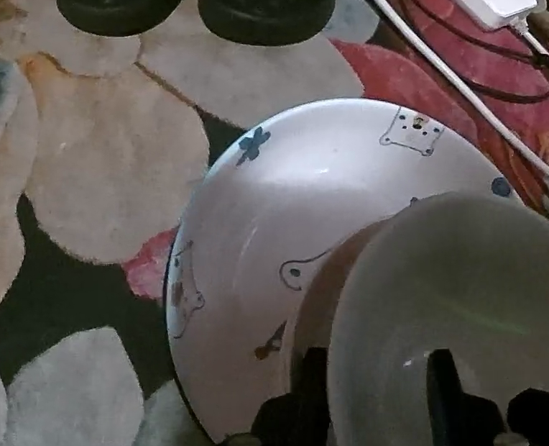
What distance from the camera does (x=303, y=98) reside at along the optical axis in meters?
0.270

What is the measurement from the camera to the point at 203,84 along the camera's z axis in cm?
26.1

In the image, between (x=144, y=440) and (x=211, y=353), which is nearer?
(x=211, y=353)

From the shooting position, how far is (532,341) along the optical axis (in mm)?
128

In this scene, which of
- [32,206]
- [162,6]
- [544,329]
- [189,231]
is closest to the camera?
[544,329]

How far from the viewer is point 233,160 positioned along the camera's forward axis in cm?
17.6

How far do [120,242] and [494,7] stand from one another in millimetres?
337

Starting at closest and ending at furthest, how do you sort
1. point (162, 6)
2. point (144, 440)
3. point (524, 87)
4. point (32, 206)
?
point (144, 440), point (32, 206), point (162, 6), point (524, 87)

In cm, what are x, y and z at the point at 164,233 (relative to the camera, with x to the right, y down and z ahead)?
(-5.7, 0.5, 22.5)

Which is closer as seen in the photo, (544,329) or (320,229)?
(544,329)

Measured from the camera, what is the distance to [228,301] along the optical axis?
17.9 cm

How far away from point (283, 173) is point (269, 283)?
1.94 inches

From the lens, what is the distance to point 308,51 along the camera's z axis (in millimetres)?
285

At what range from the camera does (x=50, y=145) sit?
0.754ft

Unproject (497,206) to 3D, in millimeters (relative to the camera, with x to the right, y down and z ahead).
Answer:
(64, -5, 117)

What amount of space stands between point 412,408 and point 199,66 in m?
0.229

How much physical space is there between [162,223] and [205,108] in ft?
0.243

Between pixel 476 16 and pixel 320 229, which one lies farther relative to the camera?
pixel 476 16

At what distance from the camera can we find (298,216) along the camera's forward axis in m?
0.204

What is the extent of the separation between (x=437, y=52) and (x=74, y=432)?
344mm

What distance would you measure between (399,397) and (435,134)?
138 mm

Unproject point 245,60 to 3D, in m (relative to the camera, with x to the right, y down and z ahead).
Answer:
(-0.023, -0.103, 0.273)

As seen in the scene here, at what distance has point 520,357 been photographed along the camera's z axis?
0.129m
